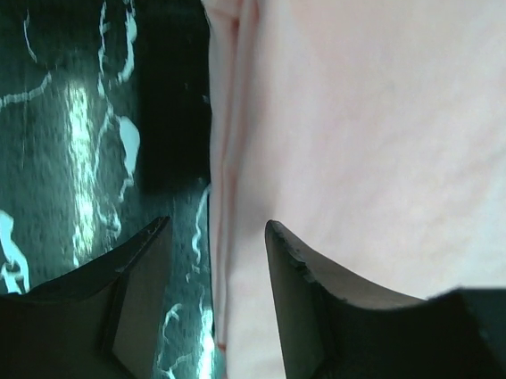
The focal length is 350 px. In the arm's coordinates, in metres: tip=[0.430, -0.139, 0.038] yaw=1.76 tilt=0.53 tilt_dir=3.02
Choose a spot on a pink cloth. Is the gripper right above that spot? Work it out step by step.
Pink cloth: pixel (359, 78)
Where the gripper would land: (210, 205)
Error right in the image ~ 0.064 m
Error up in the image ~ 0.060 m
Image right, in the arm's axes = (cos(yaw), sin(yaw)) = (cos(1.76), sin(1.76)) = (-0.188, 0.982)
Image up, in the arm's axes = (-sin(yaw), cos(yaw)) = (-0.982, -0.188)
Move = error right * image right + error up * image up = 0.064 * (-0.188, 0.982) + 0.060 * (-0.982, -0.188) = (-0.071, 0.052) m
New position = tip + move = (0.430, -0.139) + (-0.071, 0.052) = (0.359, -0.087) m
Distance to move = sqrt((-0.071)**2 + 0.052**2) = 0.088 m
Lined up (within 0.02 m)? 0.088 >= 0.02, so no
